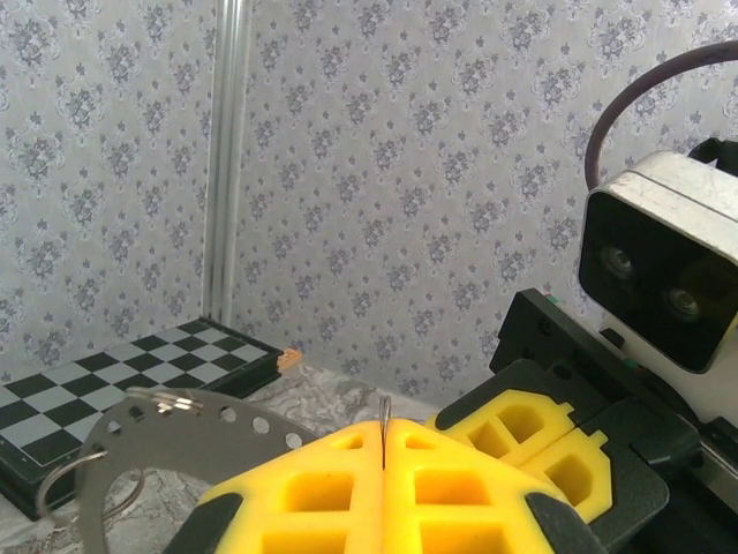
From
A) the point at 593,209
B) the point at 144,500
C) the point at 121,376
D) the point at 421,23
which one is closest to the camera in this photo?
the point at 593,209

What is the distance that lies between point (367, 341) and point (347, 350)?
4.6cm

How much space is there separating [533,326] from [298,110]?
709mm

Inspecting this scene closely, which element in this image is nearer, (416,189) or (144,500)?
(144,500)

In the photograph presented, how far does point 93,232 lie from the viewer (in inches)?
25.46

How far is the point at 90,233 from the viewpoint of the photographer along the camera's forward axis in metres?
0.64

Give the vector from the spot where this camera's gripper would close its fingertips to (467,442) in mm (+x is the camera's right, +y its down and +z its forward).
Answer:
(25, 11, 34)

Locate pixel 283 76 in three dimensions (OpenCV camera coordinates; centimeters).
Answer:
(-15.6, -34.3, 77.0)

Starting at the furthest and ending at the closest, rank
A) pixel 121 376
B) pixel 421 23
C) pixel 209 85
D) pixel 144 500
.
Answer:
pixel 209 85 → pixel 421 23 → pixel 121 376 → pixel 144 500

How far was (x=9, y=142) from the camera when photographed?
522mm

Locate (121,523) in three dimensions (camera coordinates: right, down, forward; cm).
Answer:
(-23.9, 23.2, 42.3)

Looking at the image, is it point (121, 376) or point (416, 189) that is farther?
point (416, 189)

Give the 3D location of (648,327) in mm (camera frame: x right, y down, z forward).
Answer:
(76, 14, 125)

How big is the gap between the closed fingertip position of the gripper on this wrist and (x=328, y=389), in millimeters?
626

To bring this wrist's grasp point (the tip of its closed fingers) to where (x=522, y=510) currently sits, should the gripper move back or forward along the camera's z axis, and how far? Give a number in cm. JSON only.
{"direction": "back", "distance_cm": 3.4}

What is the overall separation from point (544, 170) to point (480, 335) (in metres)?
0.27

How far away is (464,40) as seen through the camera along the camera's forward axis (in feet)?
2.14

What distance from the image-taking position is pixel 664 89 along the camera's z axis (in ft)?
1.88

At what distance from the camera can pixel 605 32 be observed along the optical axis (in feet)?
1.92

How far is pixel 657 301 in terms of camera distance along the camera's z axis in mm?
116

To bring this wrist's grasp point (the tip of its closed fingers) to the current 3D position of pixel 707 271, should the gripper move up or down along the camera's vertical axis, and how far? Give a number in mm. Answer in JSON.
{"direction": "up", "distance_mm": 36}

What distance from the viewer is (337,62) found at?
72.9 centimetres

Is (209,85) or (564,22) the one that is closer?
(564,22)

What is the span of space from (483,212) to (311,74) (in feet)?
1.20

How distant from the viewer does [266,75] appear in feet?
2.56
